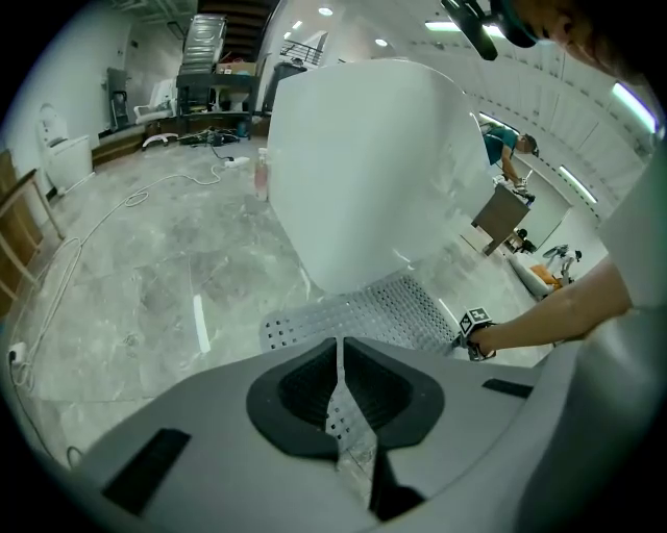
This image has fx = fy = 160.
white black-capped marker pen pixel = not in frame
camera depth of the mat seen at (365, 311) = 0.49 meters
